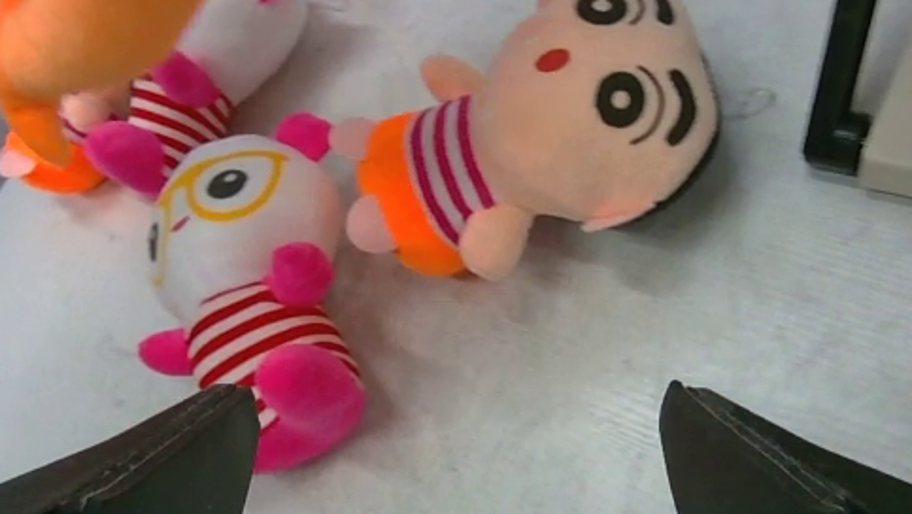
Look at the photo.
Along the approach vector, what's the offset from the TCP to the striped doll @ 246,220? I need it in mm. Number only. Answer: 188
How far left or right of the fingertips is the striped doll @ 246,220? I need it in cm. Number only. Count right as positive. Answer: -10.4
